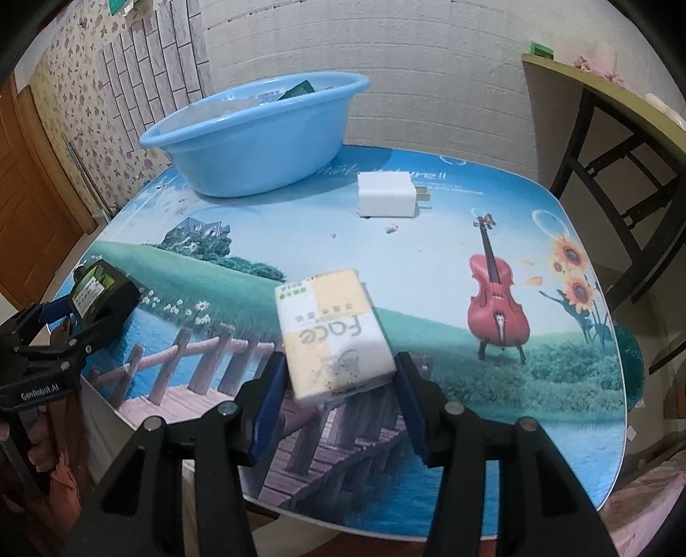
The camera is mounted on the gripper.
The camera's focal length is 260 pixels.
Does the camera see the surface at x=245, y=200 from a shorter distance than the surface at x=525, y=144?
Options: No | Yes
Yes
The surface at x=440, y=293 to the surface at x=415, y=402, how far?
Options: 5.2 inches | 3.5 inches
3.5 inches
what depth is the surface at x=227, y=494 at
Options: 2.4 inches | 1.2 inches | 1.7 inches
1.7 inches
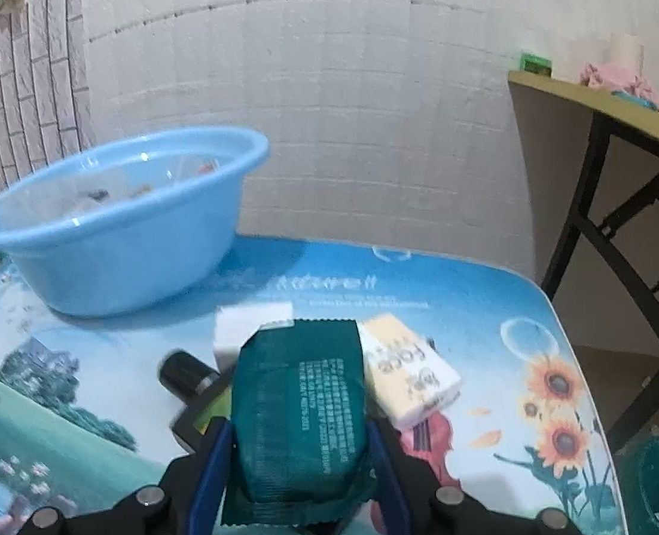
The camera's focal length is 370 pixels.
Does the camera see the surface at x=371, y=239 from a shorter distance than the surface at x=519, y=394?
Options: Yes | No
No
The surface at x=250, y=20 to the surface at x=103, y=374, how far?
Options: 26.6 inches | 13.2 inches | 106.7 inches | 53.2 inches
26.6 inches
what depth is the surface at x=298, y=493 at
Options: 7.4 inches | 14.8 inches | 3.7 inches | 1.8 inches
3.7 inches
